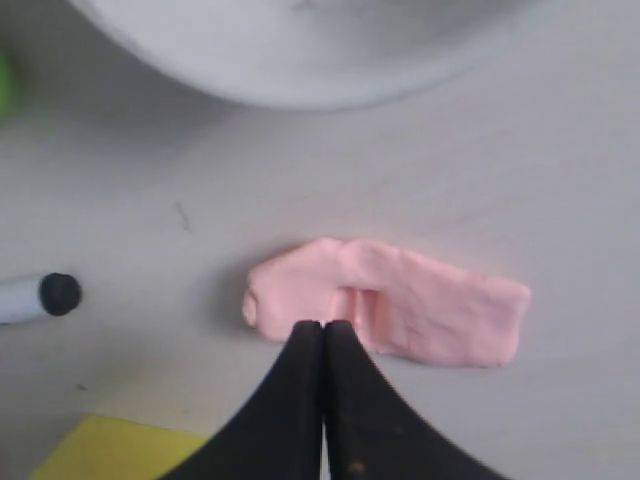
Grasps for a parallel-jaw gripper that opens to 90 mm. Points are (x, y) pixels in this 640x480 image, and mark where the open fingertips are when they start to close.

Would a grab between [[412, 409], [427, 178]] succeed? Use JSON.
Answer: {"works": true}

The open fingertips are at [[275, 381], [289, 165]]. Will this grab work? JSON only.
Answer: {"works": true}

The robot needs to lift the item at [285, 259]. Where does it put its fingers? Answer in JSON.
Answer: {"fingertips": [[348, 359], [394, 214]]}

